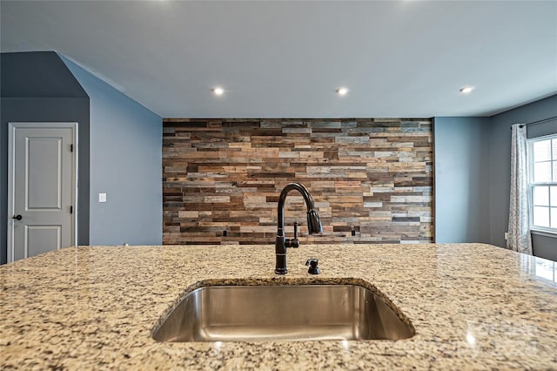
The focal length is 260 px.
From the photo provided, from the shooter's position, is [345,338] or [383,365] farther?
[345,338]

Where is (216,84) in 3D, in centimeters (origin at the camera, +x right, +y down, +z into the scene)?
(-77, -126, 328)

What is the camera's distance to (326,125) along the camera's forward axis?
498 centimetres

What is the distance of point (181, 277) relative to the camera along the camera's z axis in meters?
0.92

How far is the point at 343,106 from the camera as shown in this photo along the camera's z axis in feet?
13.8

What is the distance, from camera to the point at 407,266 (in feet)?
3.43

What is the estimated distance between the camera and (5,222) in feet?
10.2

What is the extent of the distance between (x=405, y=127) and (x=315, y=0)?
3787 millimetres

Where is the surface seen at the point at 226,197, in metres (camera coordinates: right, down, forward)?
(-0.97, 0.22, 4.93)

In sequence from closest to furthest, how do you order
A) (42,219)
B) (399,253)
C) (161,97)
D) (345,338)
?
(345,338) < (399,253) < (42,219) < (161,97)

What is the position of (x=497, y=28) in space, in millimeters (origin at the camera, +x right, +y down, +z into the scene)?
(1783, -1280, 2150)

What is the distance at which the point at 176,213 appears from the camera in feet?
16.1

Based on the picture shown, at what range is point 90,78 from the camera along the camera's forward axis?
2998mm

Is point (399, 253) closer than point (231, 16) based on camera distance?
Yes

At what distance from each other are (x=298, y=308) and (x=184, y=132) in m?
4.65

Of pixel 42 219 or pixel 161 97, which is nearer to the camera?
pixel 42 219

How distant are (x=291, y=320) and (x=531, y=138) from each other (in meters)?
5.09

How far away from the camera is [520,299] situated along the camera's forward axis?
0.73 metres

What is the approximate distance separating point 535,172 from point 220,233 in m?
5.28

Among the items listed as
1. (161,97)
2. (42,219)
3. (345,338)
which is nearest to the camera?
(345,338)

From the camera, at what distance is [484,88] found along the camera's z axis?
342cm

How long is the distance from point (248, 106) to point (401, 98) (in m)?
2.30

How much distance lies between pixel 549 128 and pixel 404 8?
3536 mm
